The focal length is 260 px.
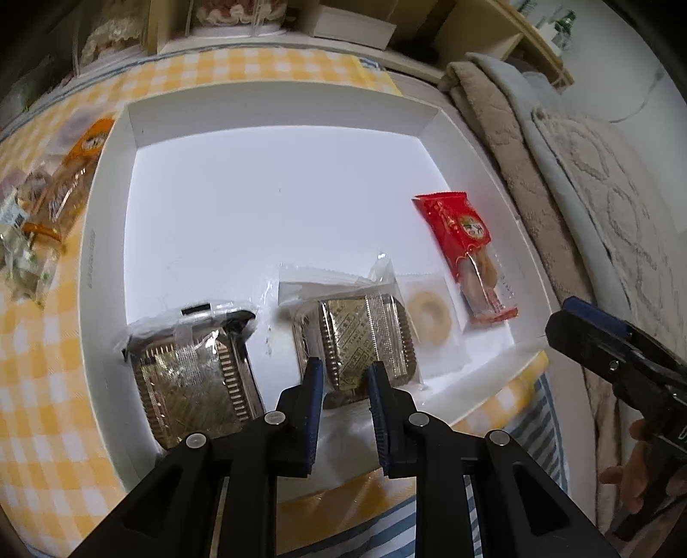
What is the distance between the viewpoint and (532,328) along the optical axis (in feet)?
0.66

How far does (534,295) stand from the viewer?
0.20 meters

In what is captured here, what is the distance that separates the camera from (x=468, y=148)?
0.22 metres

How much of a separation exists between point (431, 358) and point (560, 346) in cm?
9.9

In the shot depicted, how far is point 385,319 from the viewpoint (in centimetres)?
13.9

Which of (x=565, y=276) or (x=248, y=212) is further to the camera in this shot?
(x=565, y=276)

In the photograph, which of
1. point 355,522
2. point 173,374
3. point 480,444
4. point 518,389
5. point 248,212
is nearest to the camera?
point 480,444

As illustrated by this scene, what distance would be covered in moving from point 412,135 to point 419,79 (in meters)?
0.30

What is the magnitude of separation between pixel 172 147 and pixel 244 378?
0.19m

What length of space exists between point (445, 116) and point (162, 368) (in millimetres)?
320

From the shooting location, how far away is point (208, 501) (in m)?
0.05

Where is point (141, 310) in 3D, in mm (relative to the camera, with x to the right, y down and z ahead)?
(-118, 6, 126)

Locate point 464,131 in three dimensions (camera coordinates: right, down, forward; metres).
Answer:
(0.212, -0.296, 0.374)

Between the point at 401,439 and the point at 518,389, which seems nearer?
the point at 401,439

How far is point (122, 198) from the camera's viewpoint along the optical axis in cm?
13.4

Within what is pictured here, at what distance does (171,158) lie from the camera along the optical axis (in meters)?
0.16

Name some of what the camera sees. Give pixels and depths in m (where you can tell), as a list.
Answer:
- gold-foil snack (364, 338): 0.131 m
- white tray (107, 240)

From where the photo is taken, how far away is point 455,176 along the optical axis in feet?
0.79
